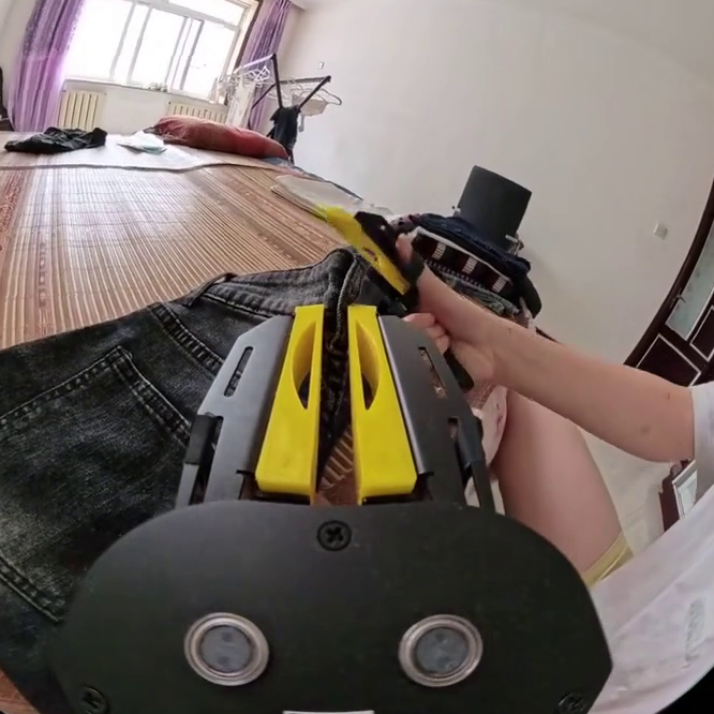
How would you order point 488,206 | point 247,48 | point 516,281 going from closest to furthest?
point 516,281 → point 488,206 → point 247,48

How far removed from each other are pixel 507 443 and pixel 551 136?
12.378ft

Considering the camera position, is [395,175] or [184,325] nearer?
[184,325]

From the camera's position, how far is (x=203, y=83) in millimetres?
3586

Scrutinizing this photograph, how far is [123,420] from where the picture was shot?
0.784ft

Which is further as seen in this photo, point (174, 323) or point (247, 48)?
point (247, 48)

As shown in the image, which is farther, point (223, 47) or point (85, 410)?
point (223, 47)

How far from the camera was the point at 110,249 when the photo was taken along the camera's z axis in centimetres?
48.6

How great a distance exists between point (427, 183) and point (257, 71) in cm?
296.6

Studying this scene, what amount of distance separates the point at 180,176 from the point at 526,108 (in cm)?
385.3

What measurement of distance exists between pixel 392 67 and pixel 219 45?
3.506m

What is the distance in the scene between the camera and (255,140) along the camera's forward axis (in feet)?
5.714

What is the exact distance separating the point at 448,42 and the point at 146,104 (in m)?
4.987

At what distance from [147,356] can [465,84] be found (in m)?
4.500

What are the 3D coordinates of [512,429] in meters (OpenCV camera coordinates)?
(0.358, 0.175, 0.649)

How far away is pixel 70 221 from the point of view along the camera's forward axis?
48.1 cm

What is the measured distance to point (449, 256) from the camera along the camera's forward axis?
1023 millimetres

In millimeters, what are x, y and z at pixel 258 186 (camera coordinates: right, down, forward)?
(-431, -748, 1147)

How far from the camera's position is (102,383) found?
249 millimetres

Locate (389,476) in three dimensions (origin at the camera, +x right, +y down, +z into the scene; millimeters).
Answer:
(8, 29, 72)

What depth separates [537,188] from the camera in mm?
2821

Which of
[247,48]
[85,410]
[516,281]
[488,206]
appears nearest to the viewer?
[85,410]

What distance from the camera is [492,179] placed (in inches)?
98.88
